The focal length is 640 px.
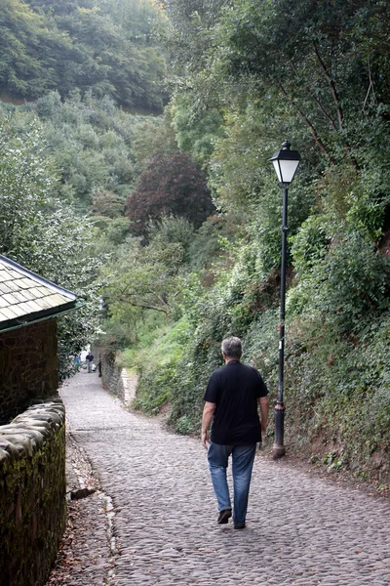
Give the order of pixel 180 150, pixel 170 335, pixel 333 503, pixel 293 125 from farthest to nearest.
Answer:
pixel 180 150
pixel 170 335
pixel 293 125
pixel 333 503

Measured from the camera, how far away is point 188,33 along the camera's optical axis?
77.6ft

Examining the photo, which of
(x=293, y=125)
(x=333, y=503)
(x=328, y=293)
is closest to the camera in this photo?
(x=333, y=503)

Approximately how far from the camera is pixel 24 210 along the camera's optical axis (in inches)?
612

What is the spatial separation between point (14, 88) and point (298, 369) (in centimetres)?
6531

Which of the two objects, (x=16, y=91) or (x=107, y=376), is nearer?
(x=107, y=376)

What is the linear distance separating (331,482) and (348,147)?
7185 mm

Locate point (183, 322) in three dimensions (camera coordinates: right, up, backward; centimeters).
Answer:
(-41, -108, -2323)

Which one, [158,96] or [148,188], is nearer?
[148,188]

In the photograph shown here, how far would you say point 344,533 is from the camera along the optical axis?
5512 mm

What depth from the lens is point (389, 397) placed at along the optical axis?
7750 millimetres

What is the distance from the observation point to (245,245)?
706 inches

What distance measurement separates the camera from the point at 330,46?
39.5 feet

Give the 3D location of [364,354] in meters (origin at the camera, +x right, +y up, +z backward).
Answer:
(2.43, -0.88, -9.23)

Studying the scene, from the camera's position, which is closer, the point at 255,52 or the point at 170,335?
the point at 255,52

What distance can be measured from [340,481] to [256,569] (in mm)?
3851

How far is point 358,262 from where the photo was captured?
9.81 m

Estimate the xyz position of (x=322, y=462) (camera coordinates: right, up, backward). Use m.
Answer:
(1.78, -2.37, -8.98)

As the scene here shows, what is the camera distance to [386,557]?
483cm

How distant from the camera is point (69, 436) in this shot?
14.1 meters

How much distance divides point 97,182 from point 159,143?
15.1 m

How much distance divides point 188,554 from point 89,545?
103cm

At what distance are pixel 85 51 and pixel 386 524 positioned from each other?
78124 mm
